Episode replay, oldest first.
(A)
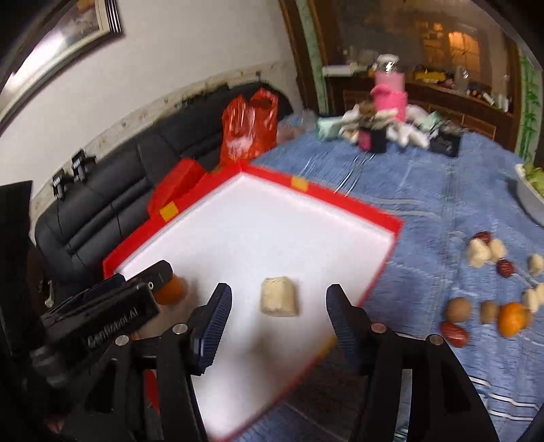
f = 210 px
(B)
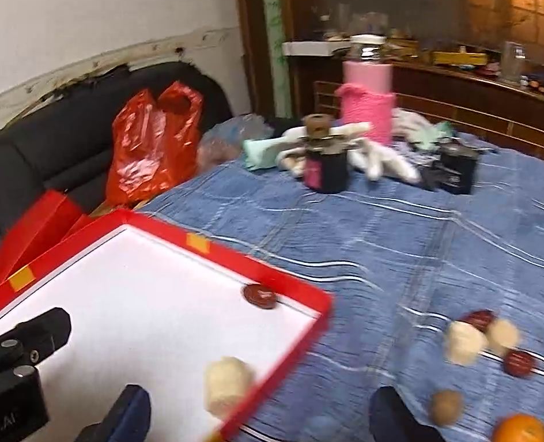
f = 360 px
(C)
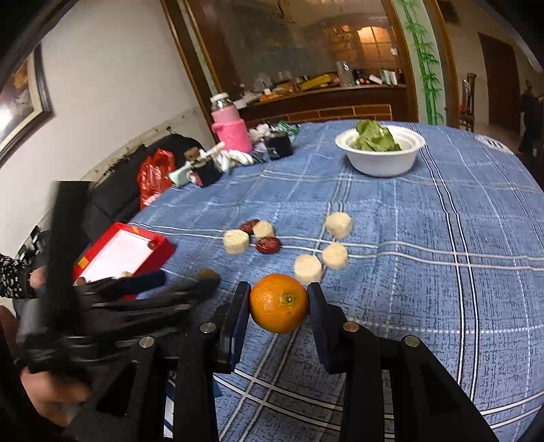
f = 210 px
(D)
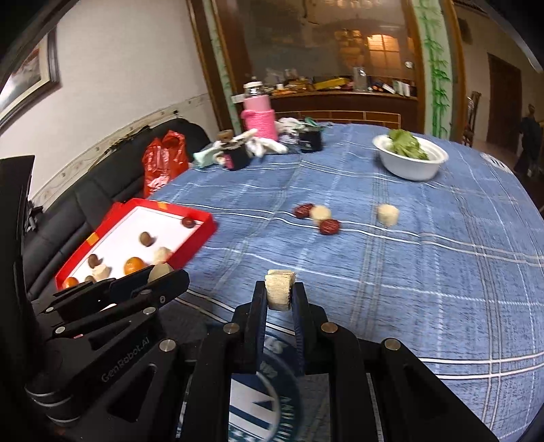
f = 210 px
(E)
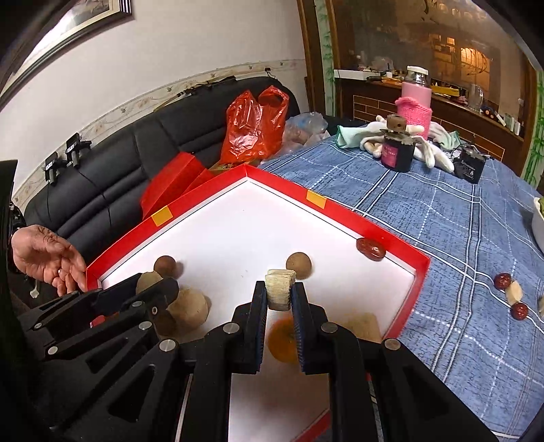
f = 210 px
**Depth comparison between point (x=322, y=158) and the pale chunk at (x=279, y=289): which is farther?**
point (x=322, y=158)

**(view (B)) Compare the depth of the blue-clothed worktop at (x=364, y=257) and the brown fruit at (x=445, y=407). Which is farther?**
blue-clothed worktop

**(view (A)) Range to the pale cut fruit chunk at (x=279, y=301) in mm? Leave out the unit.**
157

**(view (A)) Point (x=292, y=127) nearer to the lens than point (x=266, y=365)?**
no

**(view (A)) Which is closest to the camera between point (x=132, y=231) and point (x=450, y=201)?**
point (x=450, y=201)

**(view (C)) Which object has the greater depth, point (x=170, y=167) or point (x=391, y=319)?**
point (x=170, y=167)

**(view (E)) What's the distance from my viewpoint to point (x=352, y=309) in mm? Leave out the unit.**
154

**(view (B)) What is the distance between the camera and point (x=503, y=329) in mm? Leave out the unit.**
215

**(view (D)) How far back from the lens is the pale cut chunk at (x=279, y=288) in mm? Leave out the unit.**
114

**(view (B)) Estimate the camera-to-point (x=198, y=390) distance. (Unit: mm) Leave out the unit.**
204

